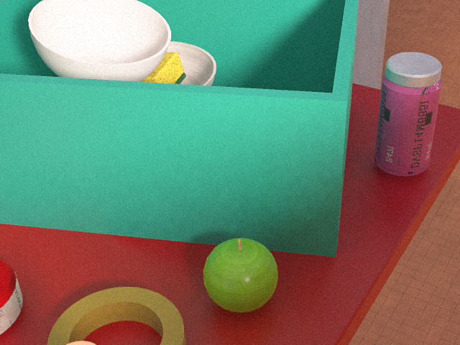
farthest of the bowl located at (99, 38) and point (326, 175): The bowl located at (99, 38)
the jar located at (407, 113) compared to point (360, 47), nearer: The jar located at (407, 113)
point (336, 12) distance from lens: 31.9 inches
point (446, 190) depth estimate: 70.7 inches
